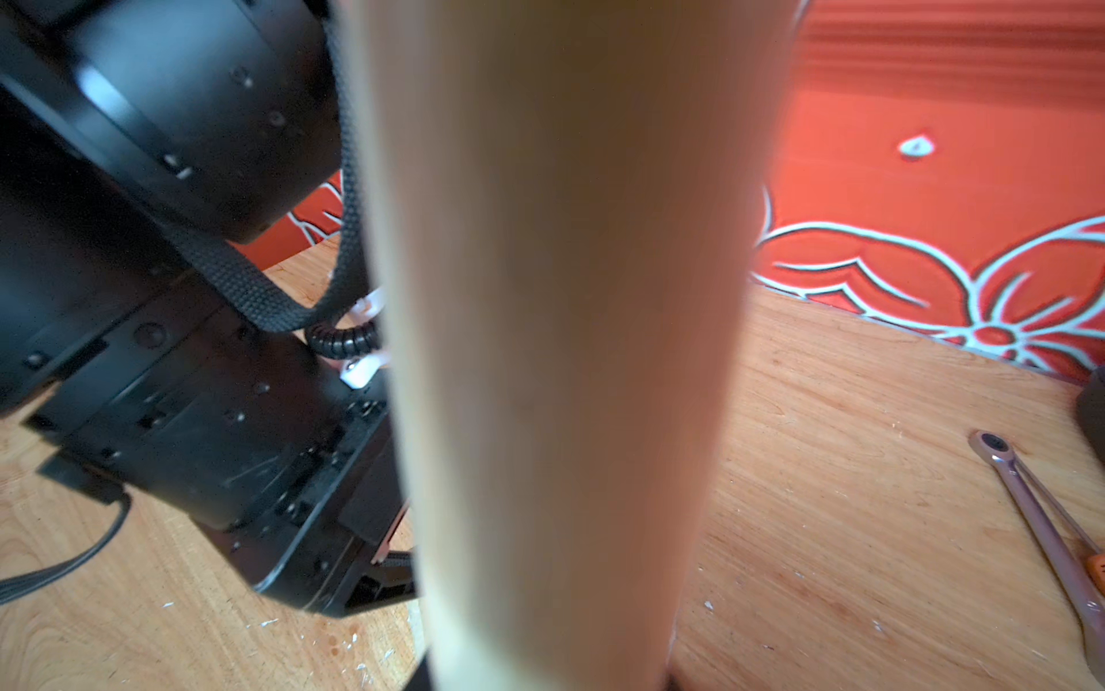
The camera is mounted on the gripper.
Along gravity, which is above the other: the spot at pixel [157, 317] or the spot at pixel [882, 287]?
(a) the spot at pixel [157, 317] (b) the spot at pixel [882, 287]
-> (a) the spot at pixel [157, 317]
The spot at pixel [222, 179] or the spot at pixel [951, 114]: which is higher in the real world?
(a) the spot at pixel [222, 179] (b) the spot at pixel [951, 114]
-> (a) the spot at pixel [222, 179]
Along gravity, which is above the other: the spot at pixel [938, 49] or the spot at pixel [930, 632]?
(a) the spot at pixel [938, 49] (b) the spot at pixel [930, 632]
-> (a) the spot at pixel [938, 49]
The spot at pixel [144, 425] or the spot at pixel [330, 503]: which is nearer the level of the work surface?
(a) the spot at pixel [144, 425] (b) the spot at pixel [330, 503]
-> (b) the spot at pixel [330, 503]
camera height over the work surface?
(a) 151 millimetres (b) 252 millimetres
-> (b) 252 millimetres
